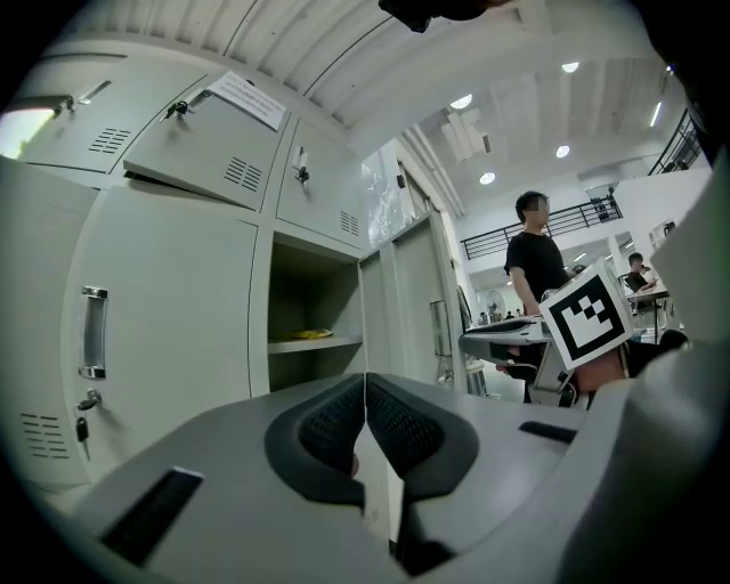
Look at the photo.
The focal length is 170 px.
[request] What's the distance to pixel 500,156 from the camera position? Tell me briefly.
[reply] Roughly 3.27 meters from the viewpoint.
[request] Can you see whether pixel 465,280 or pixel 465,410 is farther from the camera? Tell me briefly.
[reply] Pixel 465,280 is more distant.
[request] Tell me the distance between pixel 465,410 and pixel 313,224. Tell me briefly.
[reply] I'd say 0.41 meters.
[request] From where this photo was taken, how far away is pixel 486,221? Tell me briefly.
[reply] Somewhere near 5.16 meters.
